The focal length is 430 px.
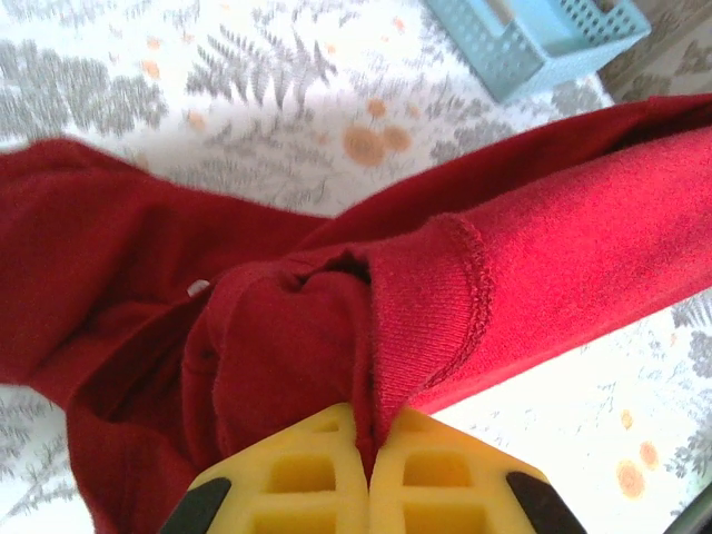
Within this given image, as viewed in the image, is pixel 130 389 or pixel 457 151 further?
pixel 457 151

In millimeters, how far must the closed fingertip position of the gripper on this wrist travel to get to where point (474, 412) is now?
292

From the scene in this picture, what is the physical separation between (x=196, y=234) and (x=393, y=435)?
0.233 meters

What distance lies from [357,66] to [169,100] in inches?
7.91

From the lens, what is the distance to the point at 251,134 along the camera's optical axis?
0.370 m

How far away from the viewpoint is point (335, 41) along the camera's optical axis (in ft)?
1.498

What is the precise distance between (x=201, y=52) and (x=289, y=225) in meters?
0.195

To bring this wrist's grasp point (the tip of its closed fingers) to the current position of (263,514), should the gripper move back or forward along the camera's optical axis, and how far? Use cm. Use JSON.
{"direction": "back", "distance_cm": 3.6}

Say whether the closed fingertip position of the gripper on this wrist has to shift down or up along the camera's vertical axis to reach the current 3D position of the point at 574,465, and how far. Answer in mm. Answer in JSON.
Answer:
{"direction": "down", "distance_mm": 140}

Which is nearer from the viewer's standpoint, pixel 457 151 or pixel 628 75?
pixel 457 151

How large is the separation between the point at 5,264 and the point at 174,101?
0.187 m

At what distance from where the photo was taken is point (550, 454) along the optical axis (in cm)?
37.1

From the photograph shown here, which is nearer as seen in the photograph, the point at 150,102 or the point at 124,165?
the point at 124,165

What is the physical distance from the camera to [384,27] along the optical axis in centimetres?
49.9

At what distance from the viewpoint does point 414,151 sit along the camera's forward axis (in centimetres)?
44.3

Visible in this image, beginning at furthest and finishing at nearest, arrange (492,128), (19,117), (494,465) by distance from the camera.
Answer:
(492,128)
(19,117)
(494,465)

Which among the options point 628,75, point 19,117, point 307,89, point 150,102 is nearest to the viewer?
point 19,117

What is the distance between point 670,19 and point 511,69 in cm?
33.2

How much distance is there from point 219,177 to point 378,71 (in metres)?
0.228

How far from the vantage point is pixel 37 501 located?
228 millimetres

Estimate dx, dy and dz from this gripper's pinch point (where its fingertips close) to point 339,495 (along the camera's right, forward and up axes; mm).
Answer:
(-5, -34, 3)

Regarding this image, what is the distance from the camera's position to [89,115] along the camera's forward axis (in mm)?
318

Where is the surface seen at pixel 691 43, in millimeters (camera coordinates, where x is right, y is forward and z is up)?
(471, 611, 318)

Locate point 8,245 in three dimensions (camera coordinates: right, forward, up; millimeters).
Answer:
(-186, 227, 12)

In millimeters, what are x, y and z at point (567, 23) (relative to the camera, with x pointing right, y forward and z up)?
(328, 676, 384)

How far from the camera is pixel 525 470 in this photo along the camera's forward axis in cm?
6.4

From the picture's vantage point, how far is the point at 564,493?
1.191 feet
